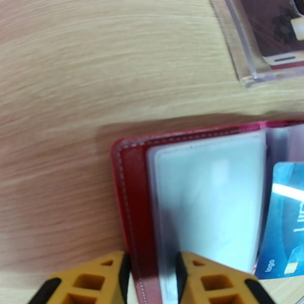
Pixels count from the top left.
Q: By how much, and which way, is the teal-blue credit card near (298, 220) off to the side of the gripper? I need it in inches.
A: 3.2 to the right
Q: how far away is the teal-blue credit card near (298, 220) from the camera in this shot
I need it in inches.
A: 3.5
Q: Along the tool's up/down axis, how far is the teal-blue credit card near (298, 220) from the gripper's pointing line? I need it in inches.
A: 0.4 up
